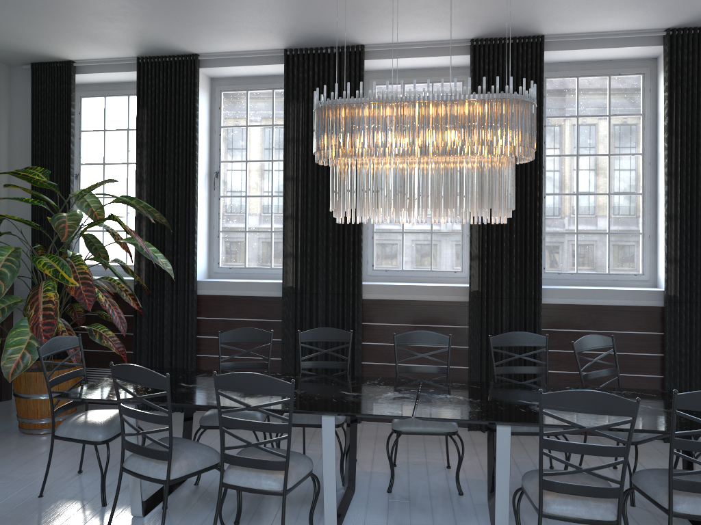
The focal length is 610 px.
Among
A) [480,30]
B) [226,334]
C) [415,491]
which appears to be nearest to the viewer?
[415,491]

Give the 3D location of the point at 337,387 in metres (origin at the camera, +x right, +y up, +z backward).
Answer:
(-0.08, -0.90, -3.65)

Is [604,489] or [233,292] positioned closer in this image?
[604,489]

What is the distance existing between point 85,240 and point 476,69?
12.3 ft

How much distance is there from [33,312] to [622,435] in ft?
13.3

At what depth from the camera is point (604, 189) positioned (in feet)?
17.5

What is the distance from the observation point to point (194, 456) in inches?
125

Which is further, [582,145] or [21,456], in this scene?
[582,145]

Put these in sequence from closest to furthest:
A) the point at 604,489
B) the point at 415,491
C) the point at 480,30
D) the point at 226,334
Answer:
1. the point at 604,489
2. the point at 415,491
3. the point at 226,334
4. the point at 480,30

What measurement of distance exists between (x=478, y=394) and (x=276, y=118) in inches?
138

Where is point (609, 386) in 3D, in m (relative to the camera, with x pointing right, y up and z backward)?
(2.12, -1.22, -4.96)

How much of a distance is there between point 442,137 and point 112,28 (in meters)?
3.19

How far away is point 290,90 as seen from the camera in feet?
17.7

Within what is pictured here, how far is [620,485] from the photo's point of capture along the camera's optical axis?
2.60 m

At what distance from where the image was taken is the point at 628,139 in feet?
17.4

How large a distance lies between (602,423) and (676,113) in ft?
9.86

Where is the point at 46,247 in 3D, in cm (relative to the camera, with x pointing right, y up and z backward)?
(-275, -9, -550)

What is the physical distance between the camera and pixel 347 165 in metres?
3.41

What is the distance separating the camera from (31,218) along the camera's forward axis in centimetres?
591

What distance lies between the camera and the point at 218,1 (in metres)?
4.38

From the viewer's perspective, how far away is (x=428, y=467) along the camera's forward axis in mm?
4243

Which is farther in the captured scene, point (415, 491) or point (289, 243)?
point (289, 243)

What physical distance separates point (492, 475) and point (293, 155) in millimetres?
3126
